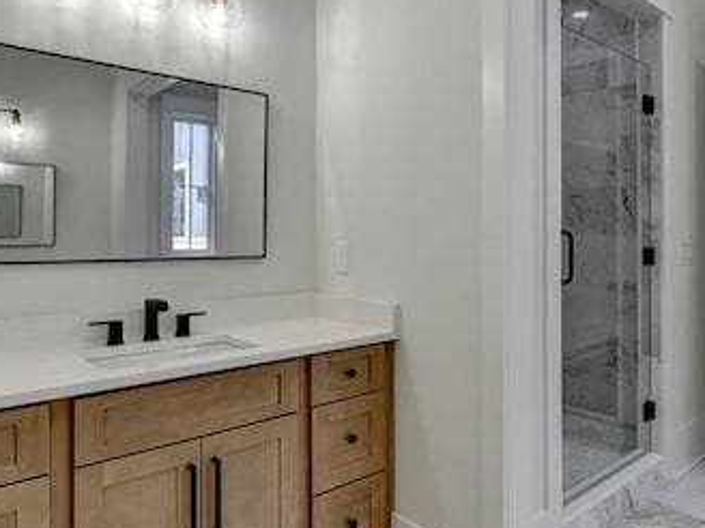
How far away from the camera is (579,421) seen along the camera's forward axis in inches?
120

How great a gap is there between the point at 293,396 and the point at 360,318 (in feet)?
1.46

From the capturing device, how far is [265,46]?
2402 millimetres

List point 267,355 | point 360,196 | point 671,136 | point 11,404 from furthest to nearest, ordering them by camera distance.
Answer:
point 671,136 → point 360,196 → point 267,355 → point 11,404

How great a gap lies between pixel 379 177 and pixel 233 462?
105 centimetres

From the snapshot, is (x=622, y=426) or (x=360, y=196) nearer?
(x=360, y=196)

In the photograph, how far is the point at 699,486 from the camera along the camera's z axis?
2692 mm

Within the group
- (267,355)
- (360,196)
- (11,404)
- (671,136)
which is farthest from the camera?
(671,136)

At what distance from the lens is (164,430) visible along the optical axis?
174 centimetres

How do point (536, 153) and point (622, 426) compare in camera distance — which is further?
point (622, 426)

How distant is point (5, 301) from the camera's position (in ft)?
6.57

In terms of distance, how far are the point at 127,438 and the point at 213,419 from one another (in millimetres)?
218

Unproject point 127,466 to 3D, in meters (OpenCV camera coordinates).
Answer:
(-0.55, 0.51, 1.69)

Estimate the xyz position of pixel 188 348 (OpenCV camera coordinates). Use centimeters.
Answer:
(-51, 27, 212)

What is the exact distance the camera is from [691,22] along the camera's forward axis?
2.83 m

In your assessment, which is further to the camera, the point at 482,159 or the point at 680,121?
the point at 680,121

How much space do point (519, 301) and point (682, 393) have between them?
5.76ft

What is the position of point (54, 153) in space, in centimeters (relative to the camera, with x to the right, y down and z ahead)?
(-91, -36, 208)

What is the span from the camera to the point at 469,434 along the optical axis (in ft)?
6.10

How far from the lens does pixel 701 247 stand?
2.99 meters

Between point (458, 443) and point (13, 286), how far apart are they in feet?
4.71

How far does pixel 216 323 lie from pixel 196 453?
65 centimetres

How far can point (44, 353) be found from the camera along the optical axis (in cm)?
200
